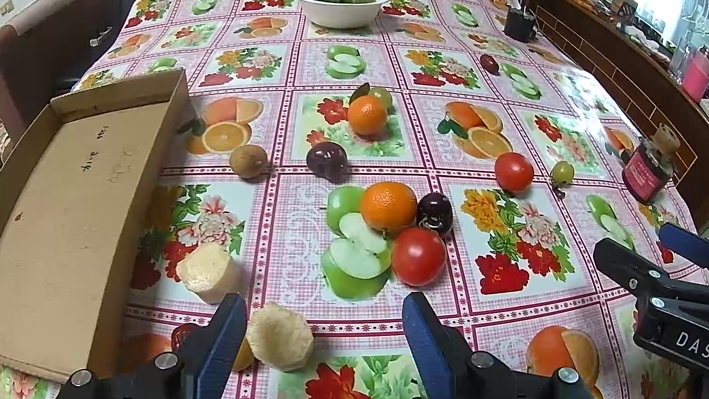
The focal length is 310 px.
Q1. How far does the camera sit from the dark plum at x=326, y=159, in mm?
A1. about 219 millimetres

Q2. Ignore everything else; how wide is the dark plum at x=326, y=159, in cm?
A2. about 2.9 centimetres

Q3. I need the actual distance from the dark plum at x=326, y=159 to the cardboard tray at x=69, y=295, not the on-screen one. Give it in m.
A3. about 0.212 metres

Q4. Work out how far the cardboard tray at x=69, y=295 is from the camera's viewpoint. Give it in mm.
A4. about 161 millimetres

